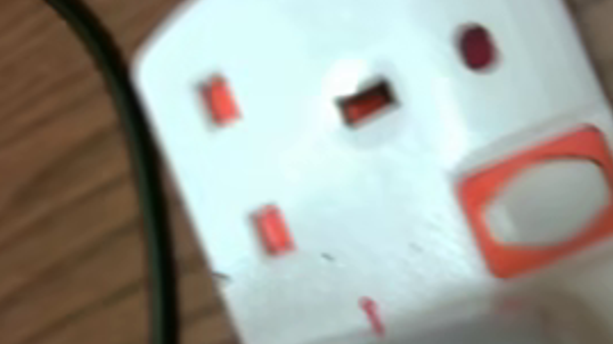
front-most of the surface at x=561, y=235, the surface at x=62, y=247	the surface at x=561, y=235
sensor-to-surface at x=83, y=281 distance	163 mm
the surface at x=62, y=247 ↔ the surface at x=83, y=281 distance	9 mm
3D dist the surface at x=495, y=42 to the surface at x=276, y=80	33 mm
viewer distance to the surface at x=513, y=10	103 mm
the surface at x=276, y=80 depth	114 mm
